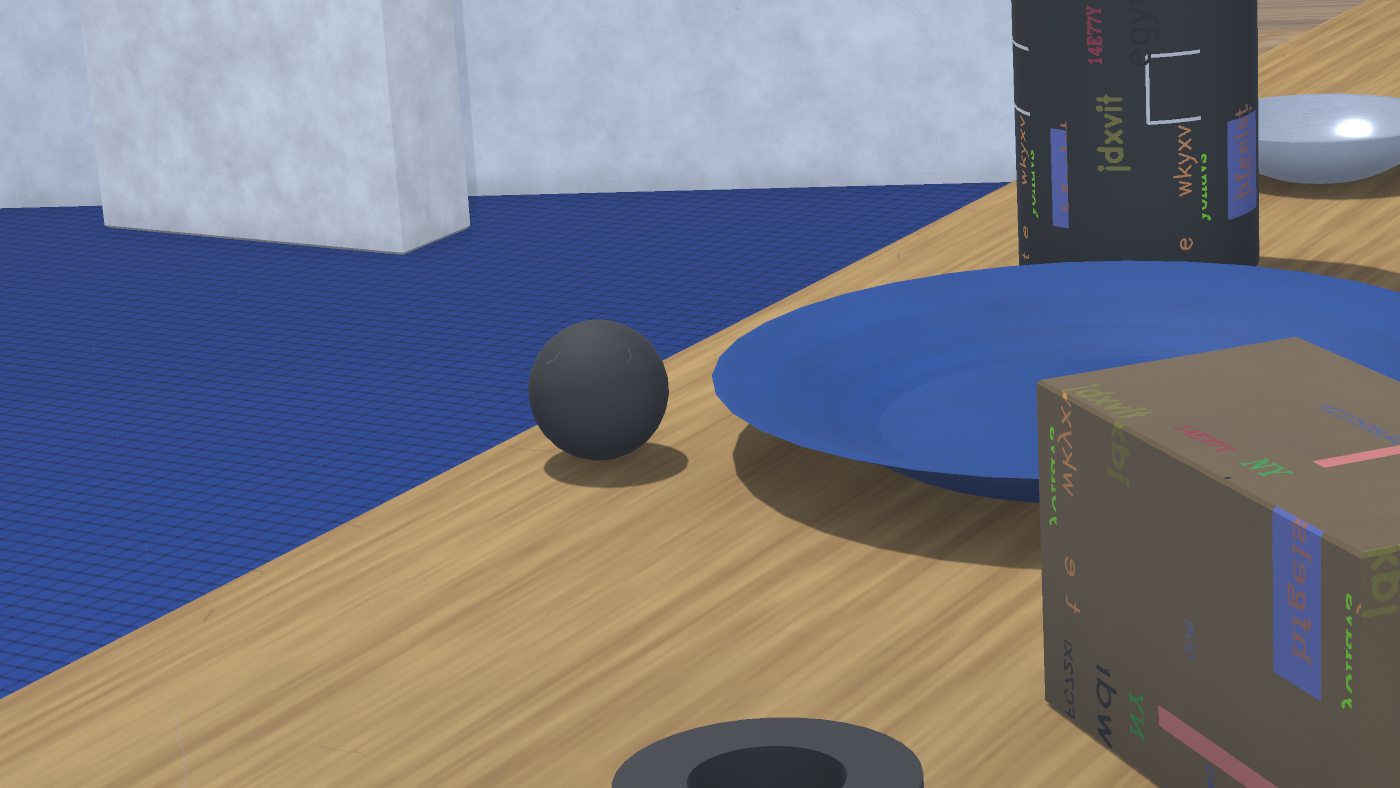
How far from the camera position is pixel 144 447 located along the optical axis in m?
3.134

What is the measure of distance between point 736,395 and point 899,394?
0.222 feet

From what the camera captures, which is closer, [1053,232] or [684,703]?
[684,703]

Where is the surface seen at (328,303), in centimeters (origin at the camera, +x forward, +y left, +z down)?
(364.5, 43.4, -10.6)

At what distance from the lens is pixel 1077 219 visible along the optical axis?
3.300 feet

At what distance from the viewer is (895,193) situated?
158.14 inches

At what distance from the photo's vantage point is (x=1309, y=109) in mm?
1211

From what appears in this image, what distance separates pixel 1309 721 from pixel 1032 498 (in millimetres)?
243

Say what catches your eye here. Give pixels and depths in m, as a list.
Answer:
- plate (1006, 335): 0.954 m
- ball (598, 390): 0.864 m

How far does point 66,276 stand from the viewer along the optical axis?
3.847 meters

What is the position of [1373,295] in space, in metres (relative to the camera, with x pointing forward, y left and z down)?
(0.930, -0.201, -0.029)

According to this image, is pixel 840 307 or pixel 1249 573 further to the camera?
pixel 840 307

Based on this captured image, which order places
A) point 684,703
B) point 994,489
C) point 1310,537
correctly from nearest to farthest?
point 1310,537 < point 684,703 < point 994,489

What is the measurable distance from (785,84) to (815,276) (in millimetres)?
490

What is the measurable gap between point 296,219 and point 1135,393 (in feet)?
10.894

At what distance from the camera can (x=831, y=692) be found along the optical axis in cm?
71.0

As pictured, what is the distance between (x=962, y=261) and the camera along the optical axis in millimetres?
1080

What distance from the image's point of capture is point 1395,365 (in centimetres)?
88.6
